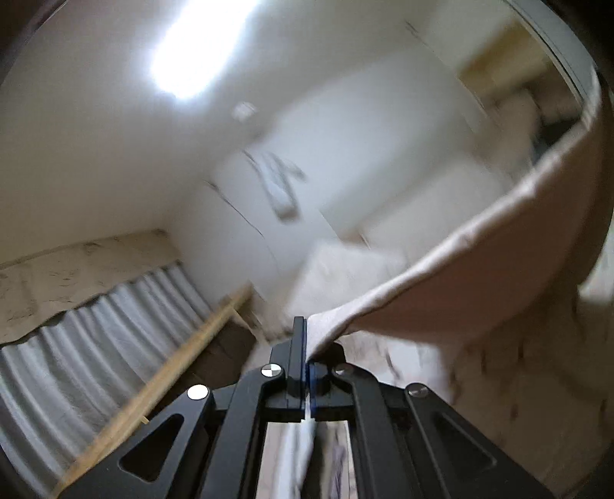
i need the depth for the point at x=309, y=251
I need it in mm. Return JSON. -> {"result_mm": 1311}
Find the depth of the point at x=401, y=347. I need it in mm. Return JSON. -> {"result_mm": 556}
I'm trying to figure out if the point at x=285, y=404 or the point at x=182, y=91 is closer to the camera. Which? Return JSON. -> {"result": "point at x=285, y=404"}
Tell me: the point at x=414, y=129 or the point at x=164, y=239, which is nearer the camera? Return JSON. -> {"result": "point at x=414, y=129"}
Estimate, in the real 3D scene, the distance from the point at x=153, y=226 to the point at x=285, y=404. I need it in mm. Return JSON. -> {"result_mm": 1483}
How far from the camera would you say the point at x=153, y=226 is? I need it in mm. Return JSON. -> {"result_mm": 1209}
